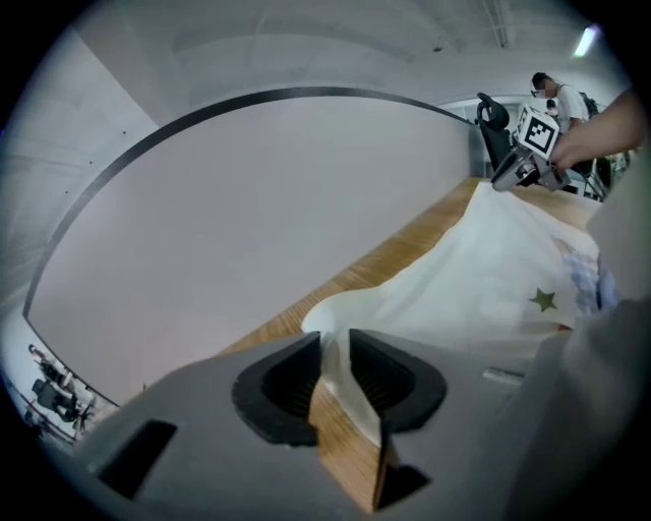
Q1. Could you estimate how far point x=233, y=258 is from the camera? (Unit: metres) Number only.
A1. 0.164

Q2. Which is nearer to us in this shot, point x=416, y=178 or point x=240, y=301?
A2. point x=240, y=301

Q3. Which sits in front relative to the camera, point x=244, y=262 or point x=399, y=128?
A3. point x=244, y=262

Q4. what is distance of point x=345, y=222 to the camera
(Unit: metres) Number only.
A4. 0.232

